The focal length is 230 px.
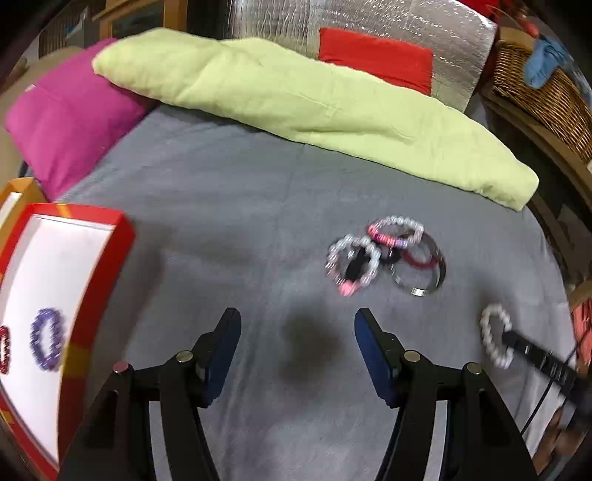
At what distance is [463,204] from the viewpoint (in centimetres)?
26.8

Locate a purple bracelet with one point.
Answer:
(47, 338)

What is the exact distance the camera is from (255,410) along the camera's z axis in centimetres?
11.1

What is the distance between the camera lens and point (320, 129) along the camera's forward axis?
0.270 meters

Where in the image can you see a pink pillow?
(66,122)

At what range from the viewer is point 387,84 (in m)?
0.275

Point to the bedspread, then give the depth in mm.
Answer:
[222,222], 191 mm

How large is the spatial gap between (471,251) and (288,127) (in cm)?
28.0

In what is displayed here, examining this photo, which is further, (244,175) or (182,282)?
(244,175)

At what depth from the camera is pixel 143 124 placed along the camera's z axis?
268 millimetres

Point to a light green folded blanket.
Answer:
(296, 99)

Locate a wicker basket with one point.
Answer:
(538, 93)

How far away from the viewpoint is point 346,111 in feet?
0.823

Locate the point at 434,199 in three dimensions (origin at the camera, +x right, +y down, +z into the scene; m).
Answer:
(0.187, -0.073, 0.257)

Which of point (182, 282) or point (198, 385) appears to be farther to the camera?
point (182, 282)

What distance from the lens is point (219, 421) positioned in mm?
103

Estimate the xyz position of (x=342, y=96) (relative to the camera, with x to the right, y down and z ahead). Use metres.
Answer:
(0.063, -0.209, 0.245)

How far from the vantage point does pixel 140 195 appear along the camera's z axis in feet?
0.648

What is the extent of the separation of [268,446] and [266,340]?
70mm

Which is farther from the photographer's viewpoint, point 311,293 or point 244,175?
point 244,175

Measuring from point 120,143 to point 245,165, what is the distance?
235 millimetres

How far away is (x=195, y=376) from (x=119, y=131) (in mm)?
404
